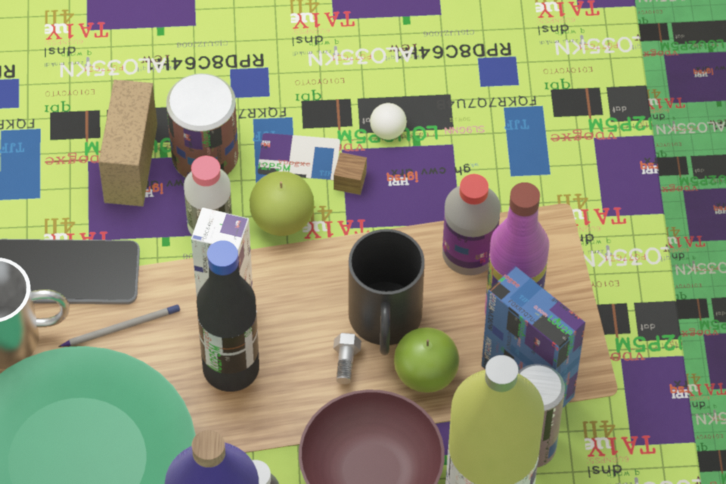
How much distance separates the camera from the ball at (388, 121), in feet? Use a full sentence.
From where the picture was taken, the ball at (388, 121) is about 9.8 feet away.
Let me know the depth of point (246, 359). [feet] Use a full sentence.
Looking through the camera, point (246, 359) is about 9.2 feet away.
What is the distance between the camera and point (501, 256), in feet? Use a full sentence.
Along the camera's viewing axis, point (501, 256) is 9.1 feet out.
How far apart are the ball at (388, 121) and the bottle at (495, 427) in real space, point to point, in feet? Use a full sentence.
The Euclidean distance from the ball at (388, 121) to the bottle at (495, 427) measures 1.8 feet.
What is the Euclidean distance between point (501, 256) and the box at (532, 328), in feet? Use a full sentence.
The segment joining point (501, 256) and the box at (532, 328) has a length of 0.3 feet.
